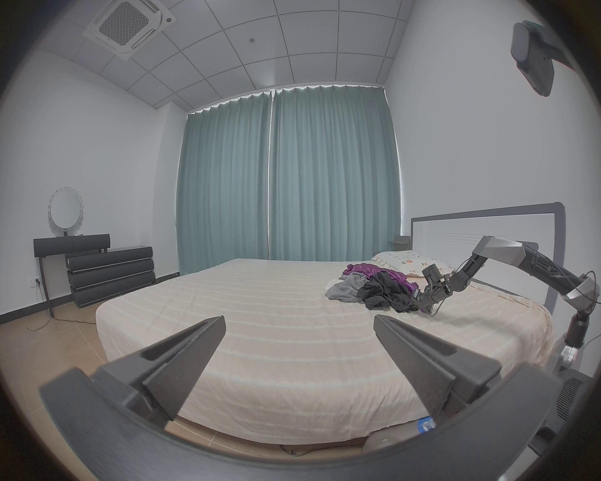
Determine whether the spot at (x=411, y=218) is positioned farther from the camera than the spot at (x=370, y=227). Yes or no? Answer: no
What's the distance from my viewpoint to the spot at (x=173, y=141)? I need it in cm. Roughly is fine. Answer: roughly 197 cm
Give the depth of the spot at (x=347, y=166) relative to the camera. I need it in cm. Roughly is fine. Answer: roughly 188 cm
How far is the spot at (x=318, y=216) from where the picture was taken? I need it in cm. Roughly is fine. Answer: roughly 197 cm
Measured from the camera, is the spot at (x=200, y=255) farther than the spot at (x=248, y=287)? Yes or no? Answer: yes
